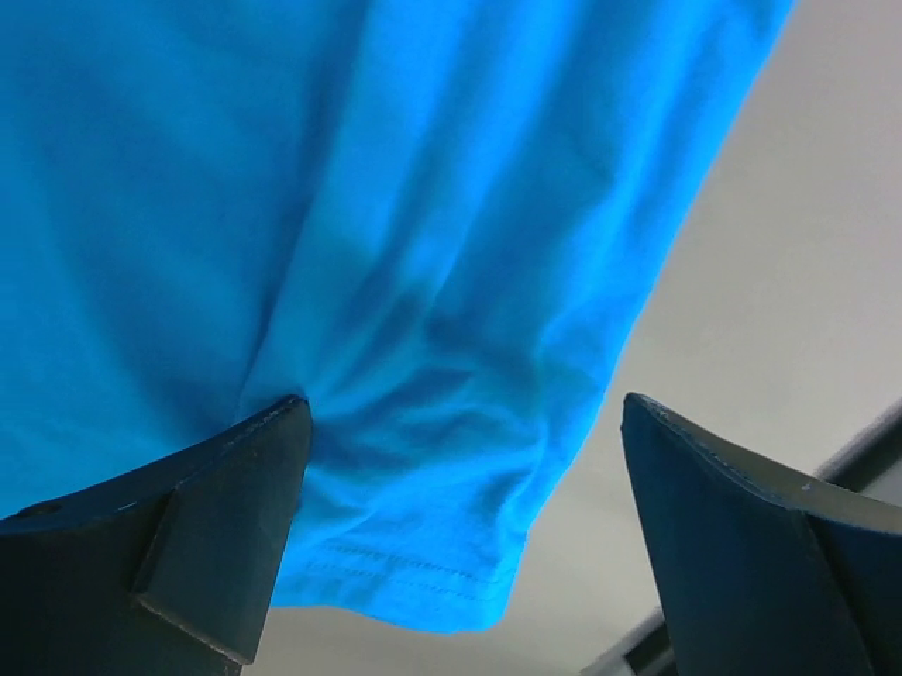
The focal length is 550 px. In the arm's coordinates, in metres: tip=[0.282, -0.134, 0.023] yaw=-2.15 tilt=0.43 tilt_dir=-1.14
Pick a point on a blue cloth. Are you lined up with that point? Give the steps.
Blue cloth: pixel (396, 211)
Going straight down, the gripper lands at: (459, 404)
Error right in the picture ≈ -0.013 m
Error up in the picture ≈ 0.053 m
Picture right, in the arm's axes = (cos(yaw), sin(yaw)) = (cos(-2.15), sin(-2.15)) = (-0.547, -0.837)
Picture up, in the arm's axes = (-sin(yaw), cos(yaw)) = (0.837, -0.547)
Move = error right × picture right + error up × picture up = -0.013 × (-0.547, -0.837) + 0.053 × (0.837, -0.547) = (0.051, -0.018) m
New position = tip + move = (0.282, -0.134) + (0.051, -0.018) = (0.333, -0.152) m
Distance to move = √(0.051² + (-0.018)²) = 0.054 m
Lined up (within 0.02 m)? 0.054 ≥ 0.02, so no
